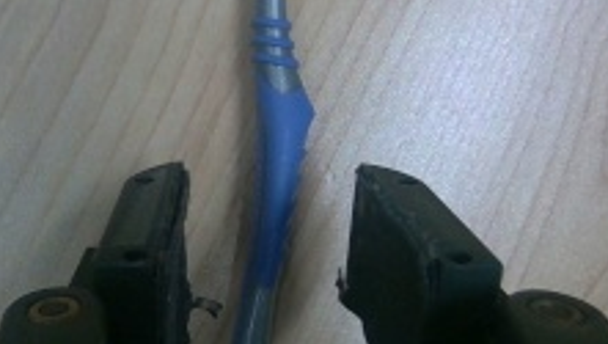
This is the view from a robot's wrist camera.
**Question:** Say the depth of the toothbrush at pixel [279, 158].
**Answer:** 119 mm.

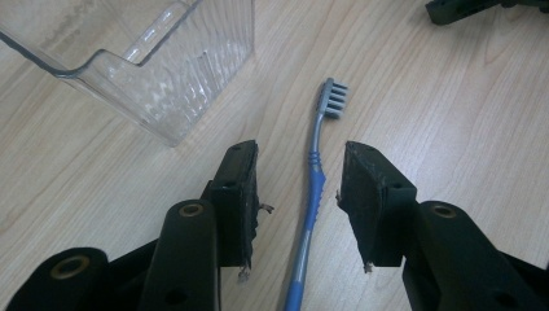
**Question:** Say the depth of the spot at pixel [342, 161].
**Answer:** 193 mm.

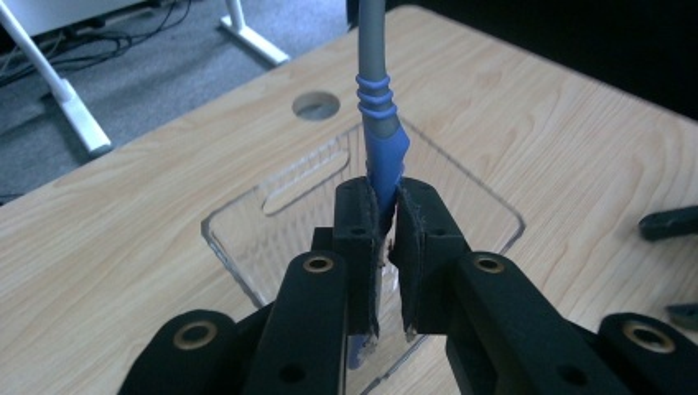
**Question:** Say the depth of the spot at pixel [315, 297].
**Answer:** 64 mm.

